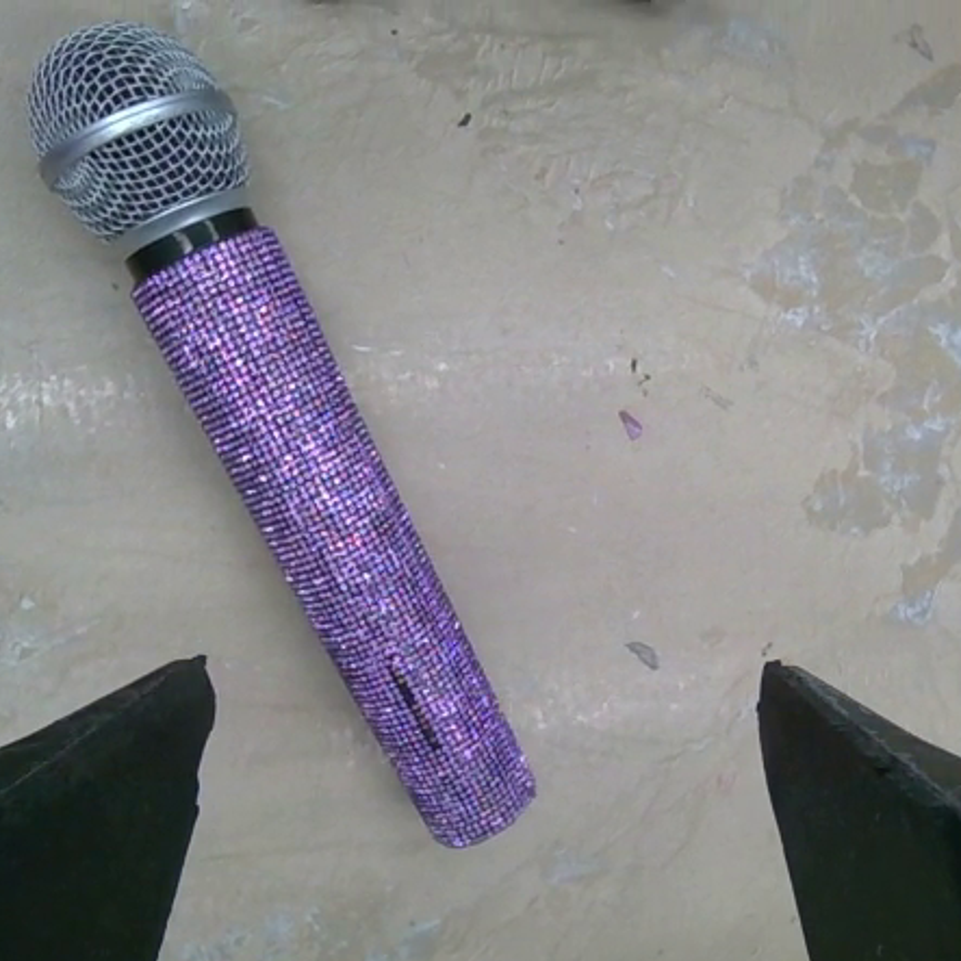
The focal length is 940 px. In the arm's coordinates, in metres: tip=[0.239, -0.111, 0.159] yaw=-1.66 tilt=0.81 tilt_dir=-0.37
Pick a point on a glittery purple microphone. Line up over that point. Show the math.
Glittery purple microphone: at (133, 129)
Where the gripper would land: (385, 589)
Error right in the image ≈ -0.061 m
Error up in the image ≈ 0.111 m
Image right, in the arm's axes = (cos(yaw), sin(yaw)) = (cos(-1.66), sin(-1.66)) = (-0.089, -0.996)
Image up, in the arm's axes = (-sin(yaw), cos(yaw)) = (0.996, -0.089)
Move = error right * image right + error up * image up = -0.061 * (-0.089, -0.996) + 0.111 * (0.996, -0.089) = (0.116, 0.051) m
New position = tip + move = (0.239, -0.111) + (0.116, 0.051) = (0.355, -0.060) m
Length of the move = sqrt(0.116^2 + 0.051^2) = 0.127 m
Lined up before the move (within 0.02 m)? 0.127 >= 0.02, so no
